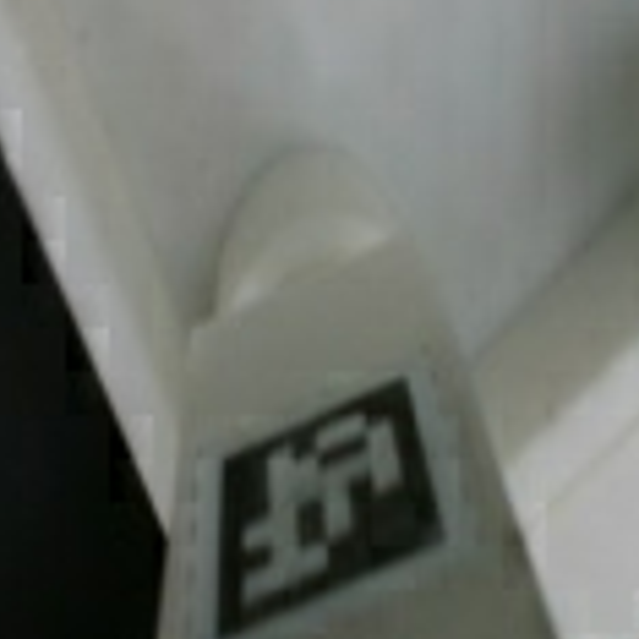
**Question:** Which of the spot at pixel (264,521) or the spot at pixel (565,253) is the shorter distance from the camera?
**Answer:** the spot at pixel (264,521)

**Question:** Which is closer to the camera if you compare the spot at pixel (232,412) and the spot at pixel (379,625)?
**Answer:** the spot at pixel (379,625)

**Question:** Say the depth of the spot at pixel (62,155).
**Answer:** 11.4 cm

